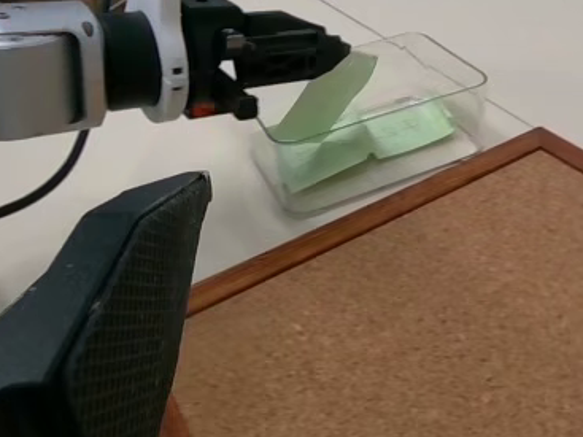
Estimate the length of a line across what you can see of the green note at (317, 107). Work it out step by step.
True size ≈ 7.0 cm
Endpoints: (292, 140), (360, 54)
Size in pixels = √((360 − 292)² + (140 − 54)²) = 110 px
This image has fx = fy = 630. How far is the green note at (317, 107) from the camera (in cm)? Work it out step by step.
Depth = focal length × true size ÷ size in pixels = 630 × 7.0 ÷ 110 = 40.1 cm
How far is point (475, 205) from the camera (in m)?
0.36
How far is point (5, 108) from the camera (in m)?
0.26
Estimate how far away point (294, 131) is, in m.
0.41
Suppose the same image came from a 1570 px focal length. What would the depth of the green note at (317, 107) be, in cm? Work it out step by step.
Depth = focal length × true size ÷ size in pixels = 1570 × 7.0 ÷ 110 = 99.9 cm
